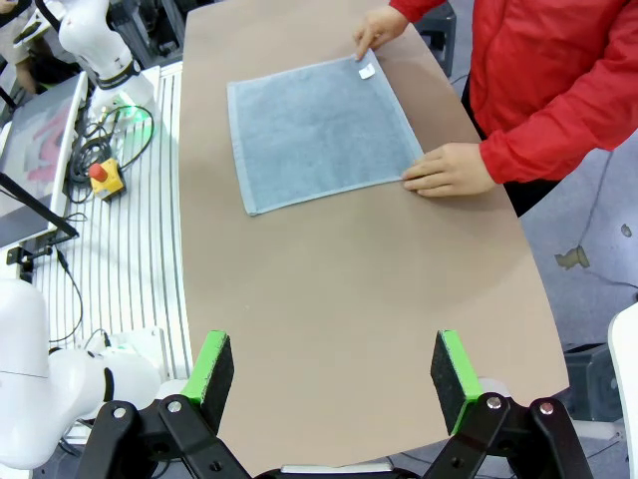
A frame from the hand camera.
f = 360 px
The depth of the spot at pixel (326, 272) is 58cm.
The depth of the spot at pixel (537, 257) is 147cm.
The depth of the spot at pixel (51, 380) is 36cm.
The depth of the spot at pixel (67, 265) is 77cm.
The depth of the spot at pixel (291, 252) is 59cm.
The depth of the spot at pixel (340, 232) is 60cm.
